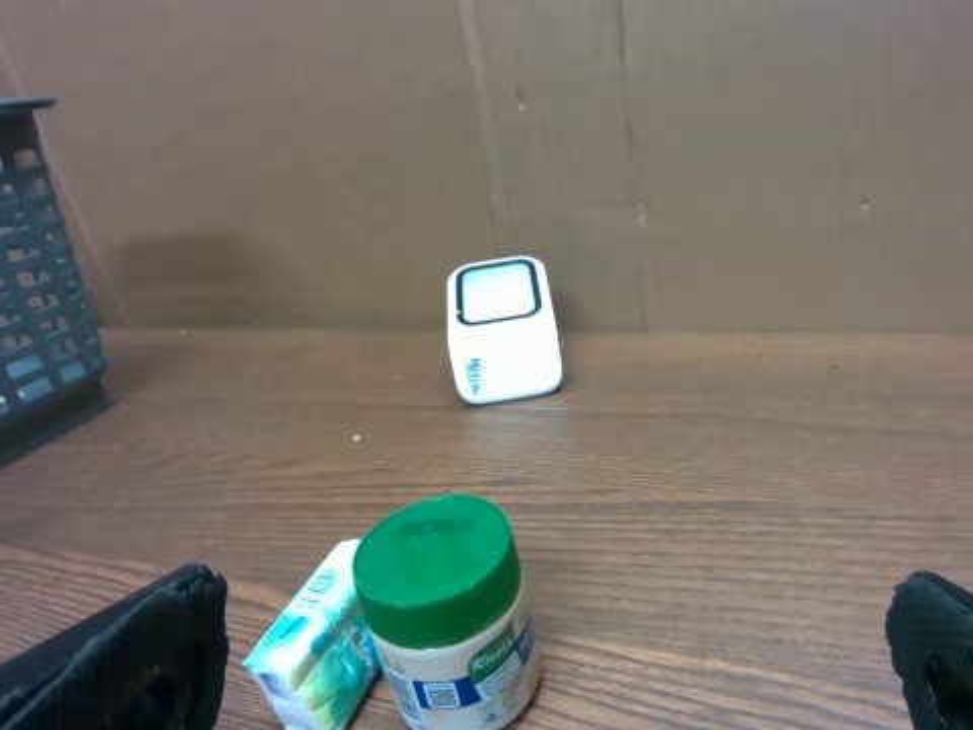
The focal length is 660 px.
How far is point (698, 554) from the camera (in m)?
0.362
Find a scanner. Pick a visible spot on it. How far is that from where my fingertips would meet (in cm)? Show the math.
Where the fingertips would meet: pixel (576, 603), depth ≈ 9.5 cm
Scanner: pixel (499, 331), depth ≈ 53.9 cm
Forward = object depth − fingertip depth = 53.9 − 9.5 = 44.4 cm
Right of the fingertips ≈ -6.4 cm
Down from the fingertips ≈ -6.0 cm
Straight-line distance = √(forward² + right² + down²) = √(44.4² + (-6.4)² + (-6.0)²) = 45.3 cm
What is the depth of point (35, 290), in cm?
56.1
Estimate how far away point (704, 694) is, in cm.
28.4
